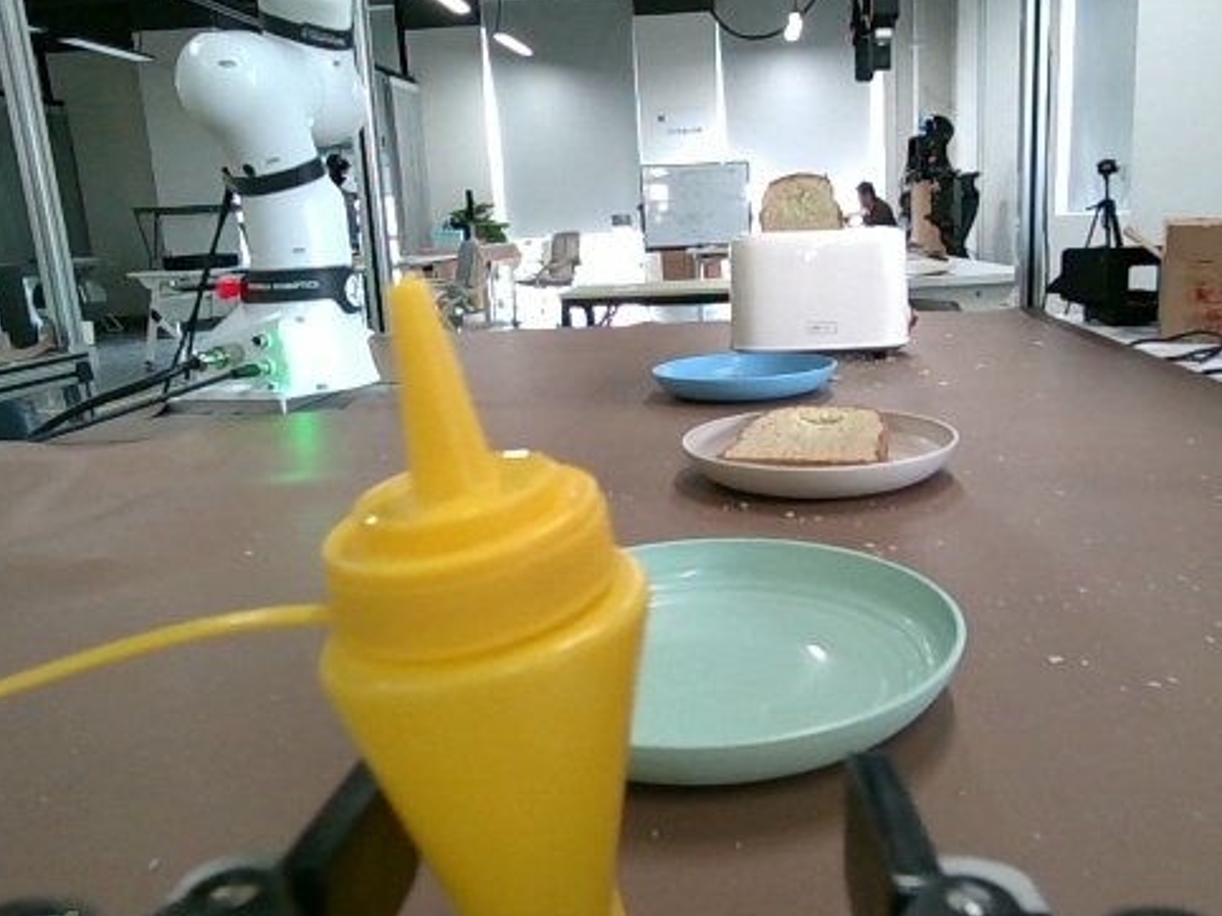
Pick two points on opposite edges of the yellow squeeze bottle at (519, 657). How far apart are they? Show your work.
Actual size ≈ 4.1 cm
Edge pixels: (322, 662), (638, 655)
Size in pixels = sqrt((638 - 322)^2 + (662 - 655)^2) = 316 px
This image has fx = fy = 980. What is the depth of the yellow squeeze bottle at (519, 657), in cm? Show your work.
Distance = focal length * actual size / size in pixels = 980 * 4.1 / 316 = 12.7 cm
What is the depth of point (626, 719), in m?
0.13
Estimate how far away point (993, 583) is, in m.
0.49
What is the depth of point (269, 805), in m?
0.32
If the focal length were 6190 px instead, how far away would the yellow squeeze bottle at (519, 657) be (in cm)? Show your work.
Distance = focal length * actual size / size in pixels = 6190 * 4.1 / 316 = 80.3 cm
